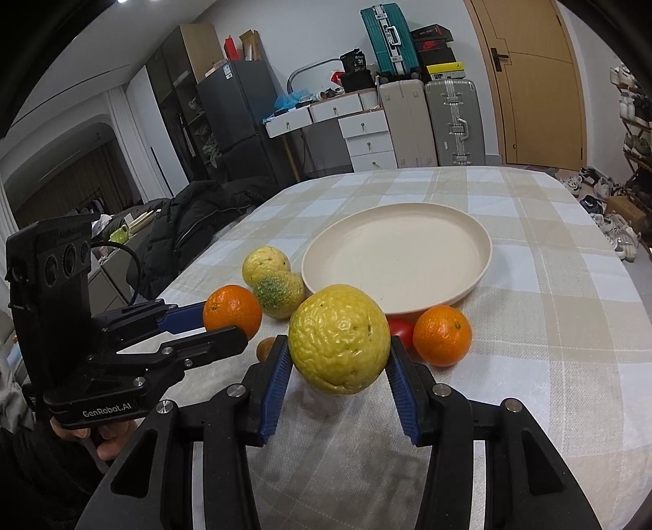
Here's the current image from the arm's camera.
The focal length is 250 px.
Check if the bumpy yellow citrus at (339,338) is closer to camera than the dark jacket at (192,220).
Yep
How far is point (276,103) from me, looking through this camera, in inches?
82.9 in
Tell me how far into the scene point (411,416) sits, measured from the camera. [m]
0.073 m
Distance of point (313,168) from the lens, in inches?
103.6 in
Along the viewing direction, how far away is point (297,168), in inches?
101.5 in
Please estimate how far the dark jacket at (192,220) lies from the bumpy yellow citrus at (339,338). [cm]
88.2 cm
